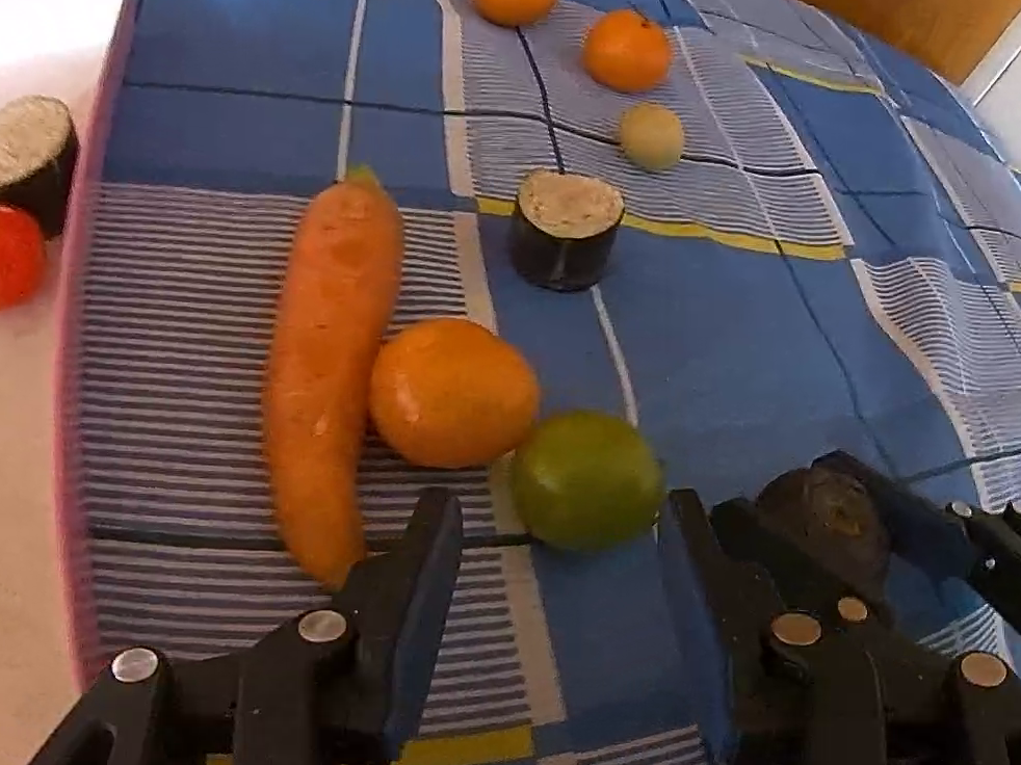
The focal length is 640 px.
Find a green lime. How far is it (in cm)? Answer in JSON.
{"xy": [588, 478], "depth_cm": 13.4}
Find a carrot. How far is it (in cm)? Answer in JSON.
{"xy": [332, 372], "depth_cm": 12.7}
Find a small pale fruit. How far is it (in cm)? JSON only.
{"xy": [651, 135], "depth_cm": 23.5}
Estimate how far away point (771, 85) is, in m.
0.338
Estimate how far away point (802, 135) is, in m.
0.316
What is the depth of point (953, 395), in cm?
22.4
